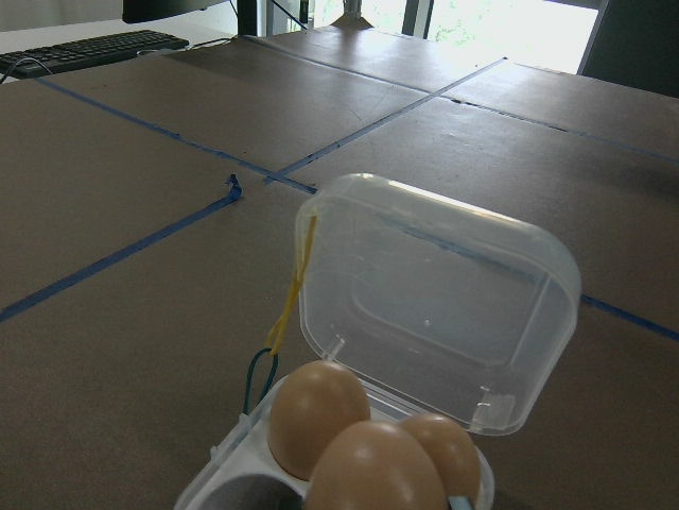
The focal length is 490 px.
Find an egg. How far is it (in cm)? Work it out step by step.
Position in the image: (321, 398)
Edges: (271, 454), (352, 373)
Apparent size = sqrt((352 - 271)^2 + (454 - 373)^2) = 115 px
Real size: about 4.3 cm
Distance = focal length * real size / apparent size = 490 * 4.3 / 115 = 18.3 cm
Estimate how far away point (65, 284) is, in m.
0.327
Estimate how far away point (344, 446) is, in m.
0.144
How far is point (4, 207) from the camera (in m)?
0.394
